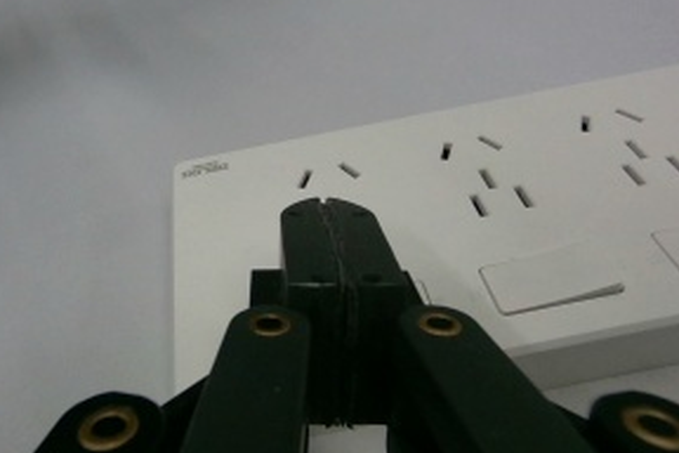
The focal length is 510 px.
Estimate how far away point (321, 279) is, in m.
0.08
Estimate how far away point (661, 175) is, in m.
0.14
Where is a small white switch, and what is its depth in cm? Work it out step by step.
Pixel: (567, 274)
Endpoints: (491, 289), (614, 265)
Span in pixels = √((614 - 491)² + (289 - 265)²) = 125 px
Physical span ≈ 2.9 cm
Depth = focal length × physical span / span in pixels = 510 × 2.9 / 125 = 11.8 cm
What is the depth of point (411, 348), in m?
0.07
